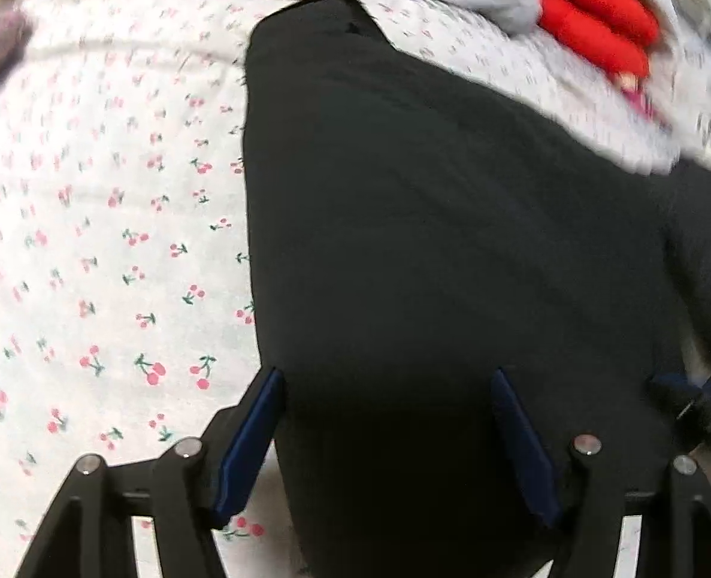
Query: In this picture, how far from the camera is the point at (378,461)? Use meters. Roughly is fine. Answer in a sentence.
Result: The point at (378,461) appears at a camera distance of 0.11 m.
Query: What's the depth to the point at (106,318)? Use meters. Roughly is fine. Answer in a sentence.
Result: The estimated depth of the point at (106,318) from the camera is 0.17 m.
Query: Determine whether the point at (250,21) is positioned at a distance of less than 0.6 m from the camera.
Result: Yep
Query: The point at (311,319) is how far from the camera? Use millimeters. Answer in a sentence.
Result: The range from the camera to the point at (311,319) is 137 mm.
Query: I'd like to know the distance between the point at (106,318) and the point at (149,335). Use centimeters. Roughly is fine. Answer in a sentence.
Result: Taking depth into account, the point at (106,318) and the point at (149,335) are 3 cm apart.
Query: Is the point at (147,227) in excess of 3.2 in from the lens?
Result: Yep
